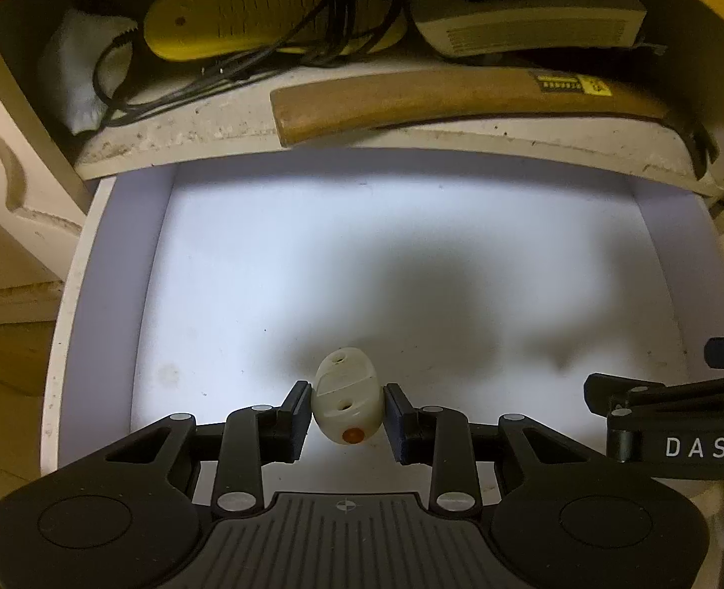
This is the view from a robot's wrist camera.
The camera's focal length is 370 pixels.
[request] distance from camera to the surface at (341, 40)?
[reply] 0.165m
[request] Is the open drawer located at (99, 289) less than 0.3m out from the lens?
[reply] yes
[request] Can you tell if the surface at (131, 72) is more than 0.3m away from the camera?
[reply] no
[request] depth check: the surface at (325, 226) vs the surface at (385, 459), which is farther
[reply] the surface at (325, 226)
[request] Estimate the camera's range to the surface at (122, 80).
[reply] 0.163m
[request] Give the depth of the surface at (263, 103) relative to the camera.
[reply] 0.170m
